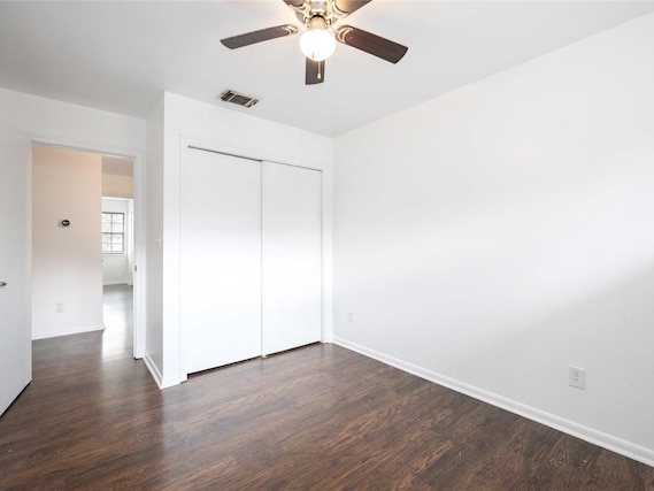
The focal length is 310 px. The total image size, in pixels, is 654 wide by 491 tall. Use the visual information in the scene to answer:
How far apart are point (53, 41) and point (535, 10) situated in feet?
9.42

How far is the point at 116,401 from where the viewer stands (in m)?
2.36

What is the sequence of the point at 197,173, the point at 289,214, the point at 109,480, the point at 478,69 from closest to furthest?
the point at 109,480, the point at 478,69, the point at 197,173, the point at 289,214

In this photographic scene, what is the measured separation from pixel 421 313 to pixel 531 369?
914 millimetres

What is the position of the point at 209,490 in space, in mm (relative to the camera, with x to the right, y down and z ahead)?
(-571, 1193, 1536)

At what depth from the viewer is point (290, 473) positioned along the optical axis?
1.66 metres

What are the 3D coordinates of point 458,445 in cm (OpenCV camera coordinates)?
(79, 121, 189)

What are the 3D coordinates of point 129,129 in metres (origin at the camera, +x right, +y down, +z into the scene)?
(-1.97, -1.16, 3.15)

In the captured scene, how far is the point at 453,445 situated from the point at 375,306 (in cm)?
151

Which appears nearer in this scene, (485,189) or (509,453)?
(509,453)

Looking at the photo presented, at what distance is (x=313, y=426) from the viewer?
6.80 ft

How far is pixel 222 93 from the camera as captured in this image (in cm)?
265

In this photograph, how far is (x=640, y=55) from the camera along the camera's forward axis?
177cm

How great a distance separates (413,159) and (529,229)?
1175mm

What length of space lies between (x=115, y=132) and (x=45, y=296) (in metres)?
2.44

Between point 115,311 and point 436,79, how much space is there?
5.86 m

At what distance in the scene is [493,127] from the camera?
2.37 m

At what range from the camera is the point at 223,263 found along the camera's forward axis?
304cm

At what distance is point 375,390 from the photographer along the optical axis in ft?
8.44

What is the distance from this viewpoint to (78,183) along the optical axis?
423 centimetres

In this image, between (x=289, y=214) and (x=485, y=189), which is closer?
(x=485, y=189)

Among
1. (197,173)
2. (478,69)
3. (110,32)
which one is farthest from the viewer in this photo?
(197,173)
